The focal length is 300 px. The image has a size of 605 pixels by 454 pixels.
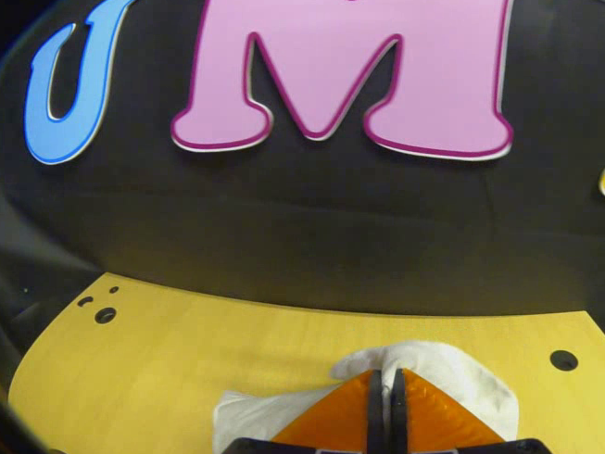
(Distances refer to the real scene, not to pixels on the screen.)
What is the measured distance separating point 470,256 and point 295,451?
1.160 feet

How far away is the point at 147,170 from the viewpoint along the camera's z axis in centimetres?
36.0

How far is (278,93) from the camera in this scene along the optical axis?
0.265 metres

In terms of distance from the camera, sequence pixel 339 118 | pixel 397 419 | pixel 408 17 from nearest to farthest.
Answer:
pixel 397 419 → pixel 408 17 → pixel 339 118

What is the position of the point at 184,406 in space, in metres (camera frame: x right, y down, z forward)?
(-0.189, 0.269, 0.322)

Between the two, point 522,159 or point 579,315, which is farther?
point 579,315

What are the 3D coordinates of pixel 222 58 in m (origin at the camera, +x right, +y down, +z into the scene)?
(-0.095, -0.189, 0.250)

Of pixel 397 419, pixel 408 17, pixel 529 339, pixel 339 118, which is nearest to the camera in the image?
pixel 397 419

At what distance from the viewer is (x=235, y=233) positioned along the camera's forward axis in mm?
400

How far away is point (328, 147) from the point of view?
29.0 cm

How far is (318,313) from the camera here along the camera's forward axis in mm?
480

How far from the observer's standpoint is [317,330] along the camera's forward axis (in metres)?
0.444

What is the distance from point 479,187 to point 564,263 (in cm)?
21.4

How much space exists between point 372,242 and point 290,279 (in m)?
0.149

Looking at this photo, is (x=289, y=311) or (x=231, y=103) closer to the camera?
(x=231, y=103)

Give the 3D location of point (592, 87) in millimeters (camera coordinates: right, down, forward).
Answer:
(270, -174, 156)

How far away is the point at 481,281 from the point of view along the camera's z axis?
0.359 metres

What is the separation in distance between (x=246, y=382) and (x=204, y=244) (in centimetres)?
22.9

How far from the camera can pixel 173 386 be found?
0.352m

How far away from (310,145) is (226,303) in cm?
35.8

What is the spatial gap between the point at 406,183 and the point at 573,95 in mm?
216

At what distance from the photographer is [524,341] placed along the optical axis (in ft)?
1.151

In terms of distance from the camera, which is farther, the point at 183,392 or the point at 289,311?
the point at 289,311
